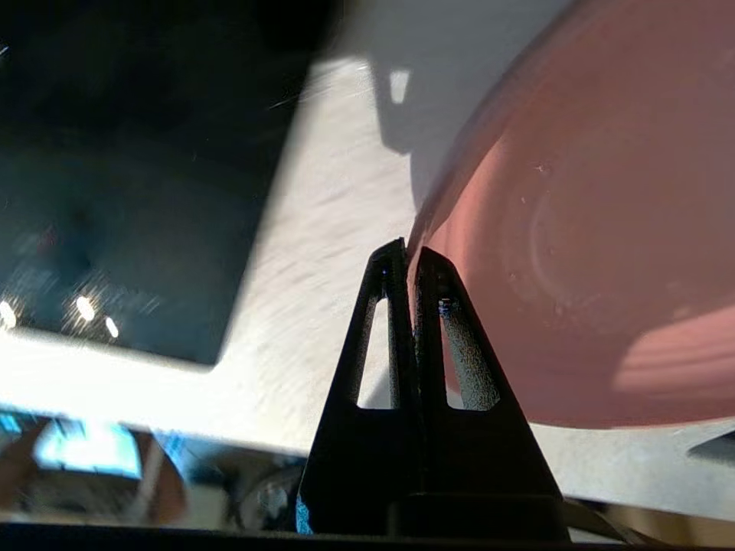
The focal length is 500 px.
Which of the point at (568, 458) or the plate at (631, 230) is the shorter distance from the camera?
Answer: plate at (631, 230)
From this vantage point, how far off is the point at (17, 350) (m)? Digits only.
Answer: 0.197
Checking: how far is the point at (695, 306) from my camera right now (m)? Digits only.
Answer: 0.209
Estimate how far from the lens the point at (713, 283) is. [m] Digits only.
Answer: 0.203
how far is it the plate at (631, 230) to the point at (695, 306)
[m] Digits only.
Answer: 0.053
